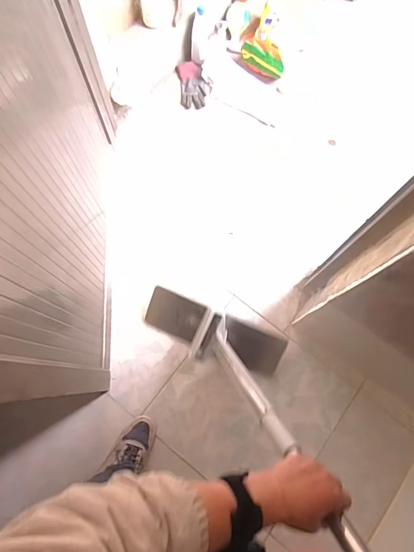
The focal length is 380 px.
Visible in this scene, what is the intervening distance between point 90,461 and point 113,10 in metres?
1.409

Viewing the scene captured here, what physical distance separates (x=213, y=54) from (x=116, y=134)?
0.511 m

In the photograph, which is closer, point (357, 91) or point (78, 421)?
point (78, 421)

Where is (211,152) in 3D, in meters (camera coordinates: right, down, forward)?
(0.016, -0.474, 1.467)

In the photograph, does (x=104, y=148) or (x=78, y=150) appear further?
(x=104, y=148)

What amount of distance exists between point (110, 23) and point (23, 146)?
0.855 metres

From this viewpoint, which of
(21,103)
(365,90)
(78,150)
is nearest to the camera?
(21,103)

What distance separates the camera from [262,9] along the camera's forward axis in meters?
1.544

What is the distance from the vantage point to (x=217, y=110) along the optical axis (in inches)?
58.97

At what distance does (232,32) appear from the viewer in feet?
5.076

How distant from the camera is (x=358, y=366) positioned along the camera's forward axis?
3.942 ft

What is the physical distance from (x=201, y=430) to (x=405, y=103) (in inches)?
50.24

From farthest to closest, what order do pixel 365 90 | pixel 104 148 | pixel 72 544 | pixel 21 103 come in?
pixel 365 90 → pixel 104 148 → pixel 21 103 → pixel 72 544

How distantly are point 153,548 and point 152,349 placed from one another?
0.916 meters

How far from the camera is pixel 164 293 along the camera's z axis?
46.29 inches

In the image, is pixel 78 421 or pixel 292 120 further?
pixel 292 120

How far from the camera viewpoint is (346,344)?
1212 mm

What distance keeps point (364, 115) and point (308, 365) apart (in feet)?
3.015

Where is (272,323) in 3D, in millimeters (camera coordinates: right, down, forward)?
(219, 159, 1276)

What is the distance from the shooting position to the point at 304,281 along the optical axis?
125.7 centimetres

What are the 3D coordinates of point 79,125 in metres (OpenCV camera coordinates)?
(-0.329, -0.389, 0.988)

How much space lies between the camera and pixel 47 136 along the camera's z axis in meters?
0.783

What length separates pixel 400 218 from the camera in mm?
704
